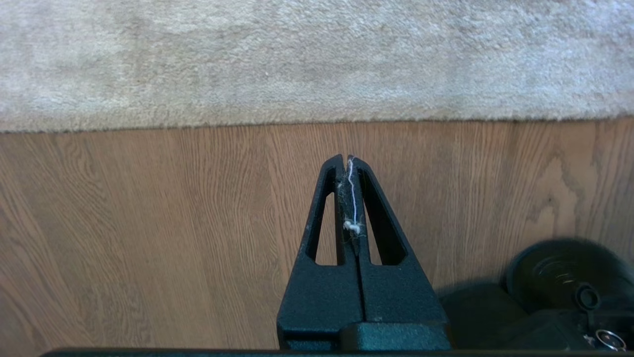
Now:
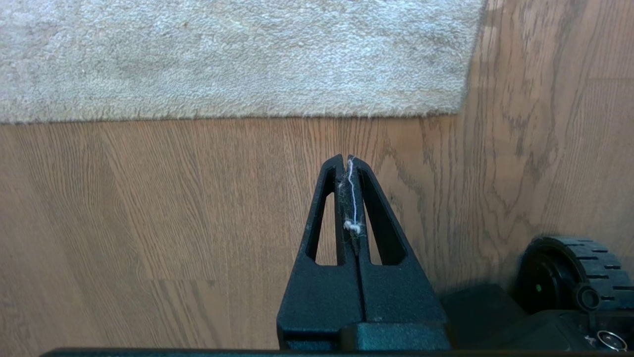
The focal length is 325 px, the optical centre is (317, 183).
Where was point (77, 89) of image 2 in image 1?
[256, 92]
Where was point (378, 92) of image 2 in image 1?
[573, 95]
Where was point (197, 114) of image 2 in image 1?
[374, 117]
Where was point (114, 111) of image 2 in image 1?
[289, 114]
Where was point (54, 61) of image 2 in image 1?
[238, 64]
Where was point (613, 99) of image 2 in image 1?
out of view
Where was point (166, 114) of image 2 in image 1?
[342, 117]
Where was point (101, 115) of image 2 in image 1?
[274, 118]
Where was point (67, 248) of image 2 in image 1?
[205, 253]
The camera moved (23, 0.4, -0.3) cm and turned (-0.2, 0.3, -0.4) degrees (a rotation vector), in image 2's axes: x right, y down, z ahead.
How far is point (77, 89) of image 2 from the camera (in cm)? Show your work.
Same point in image 1: (256, 92)
Lens distortion: small
With the camera's turn undone = (256, 92) rotated by (0.2, -0.3, 0.4) degrees = (255, 90)
Parallax in x = 255 - 77 = 178 px
Pixels from centre = 255 - 317 = -62 px
Depth = (focal length * move right - pixels from centre * move ahead) / parallax = (325 * 23 - (-62) * (-0.3)) / 178 = (7475 - 18.6) / 178 = 7456.4 / 178 = 41.9 cm
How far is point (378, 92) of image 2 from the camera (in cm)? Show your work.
Same point in image 1: (573, 95)
Lens distortion: small
With the camera's turn undone = (573, 95) rotated by (0.2, -0.3, 0.4) degrees = (571, 96)
Parallax in x = 571 - 378 = 193 px
Pixels from centre = 571 - 317 = 254 px
Depth = (focal length * move right - pixels from centre * move ahead) / parallax = (325 * 23 - 254 * (-0.3)) / 193 = (7475 - (-76.2)) / 193 = 7551.2 / 193 = 39.1 cm
